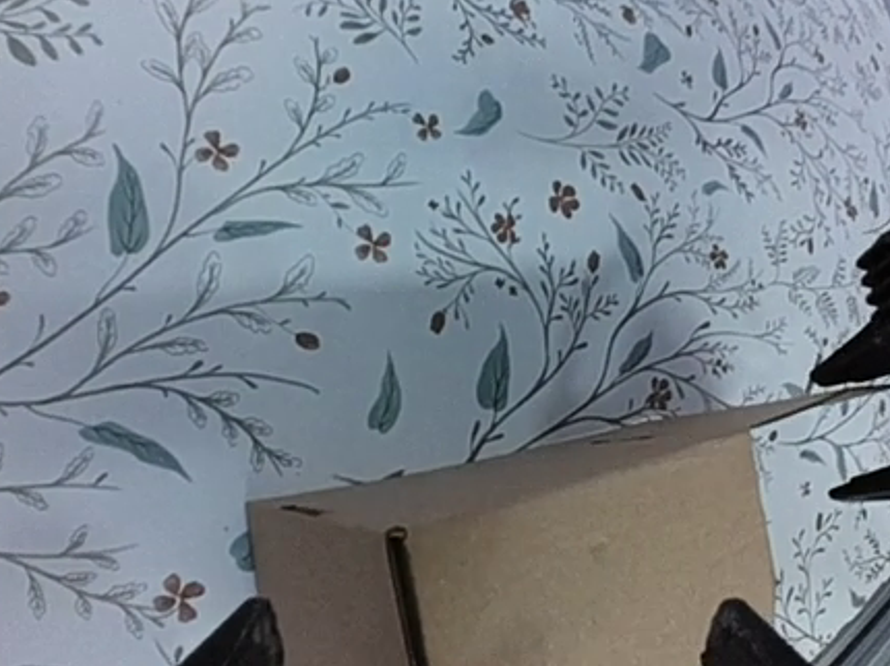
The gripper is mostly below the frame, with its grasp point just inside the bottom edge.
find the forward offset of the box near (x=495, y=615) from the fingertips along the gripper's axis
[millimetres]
24
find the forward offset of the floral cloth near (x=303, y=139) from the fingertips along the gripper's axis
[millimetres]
171
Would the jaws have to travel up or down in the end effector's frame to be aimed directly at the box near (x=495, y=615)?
down
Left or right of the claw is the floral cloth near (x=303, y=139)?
left
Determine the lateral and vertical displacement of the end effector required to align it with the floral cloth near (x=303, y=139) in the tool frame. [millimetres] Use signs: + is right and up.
(-67, 32)
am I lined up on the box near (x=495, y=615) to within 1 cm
Nope.
